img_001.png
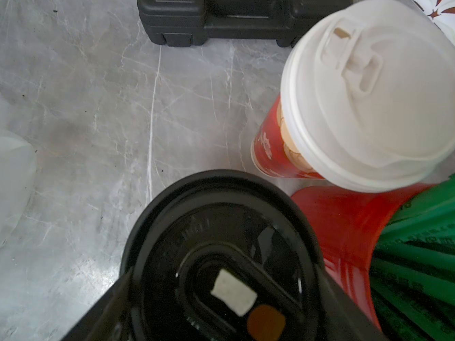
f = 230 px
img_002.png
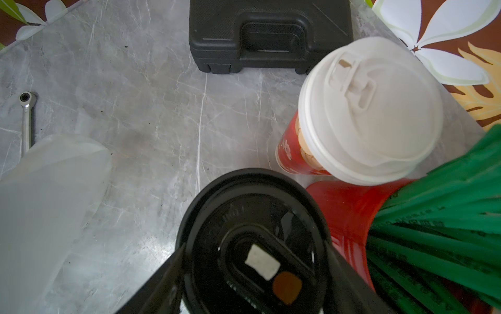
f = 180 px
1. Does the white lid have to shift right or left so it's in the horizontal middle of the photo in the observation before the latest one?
left
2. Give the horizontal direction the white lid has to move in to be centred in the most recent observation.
left
